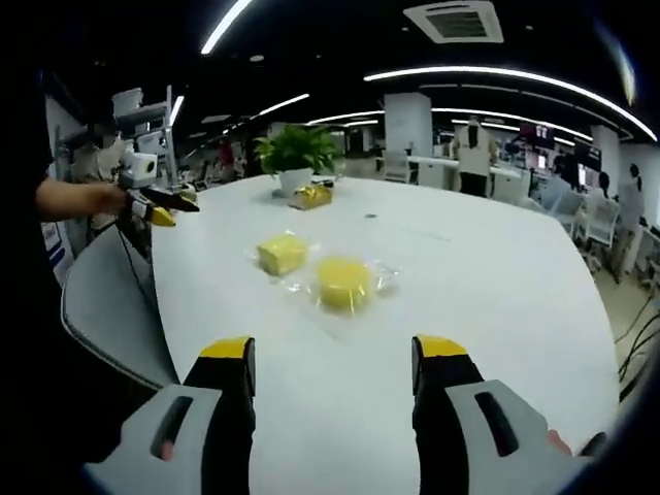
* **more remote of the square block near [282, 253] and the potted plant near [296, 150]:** the potted plant
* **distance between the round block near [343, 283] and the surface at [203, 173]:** 550.3cm
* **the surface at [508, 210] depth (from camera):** 66.0cm
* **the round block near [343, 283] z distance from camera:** 29.2cm
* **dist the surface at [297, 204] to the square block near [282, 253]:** 43.1cm
